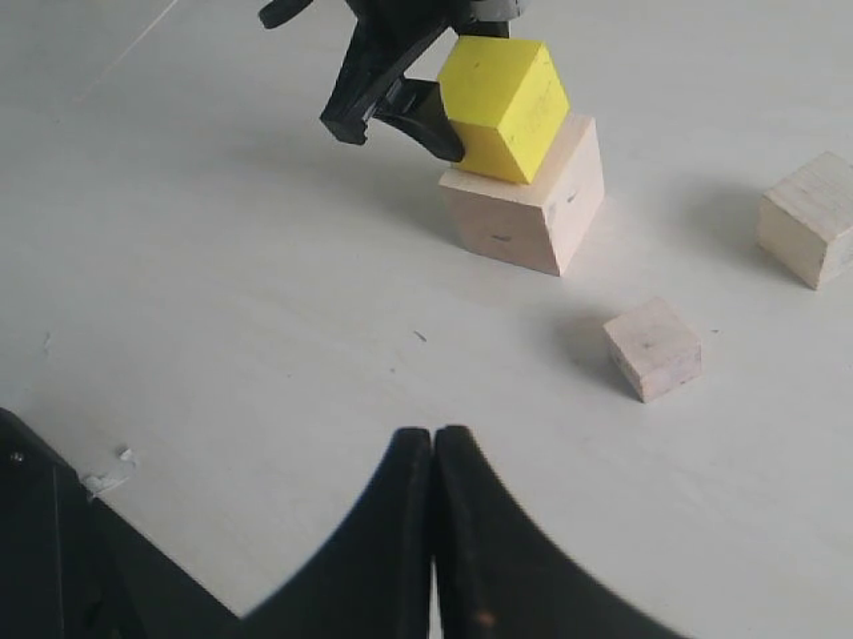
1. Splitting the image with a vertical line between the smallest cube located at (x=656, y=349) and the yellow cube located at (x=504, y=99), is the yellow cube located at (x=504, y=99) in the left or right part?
left
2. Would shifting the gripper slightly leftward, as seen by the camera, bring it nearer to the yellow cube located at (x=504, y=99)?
no
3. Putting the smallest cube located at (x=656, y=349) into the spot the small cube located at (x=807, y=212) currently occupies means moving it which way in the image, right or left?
right
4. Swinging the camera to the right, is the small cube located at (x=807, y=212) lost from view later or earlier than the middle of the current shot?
later
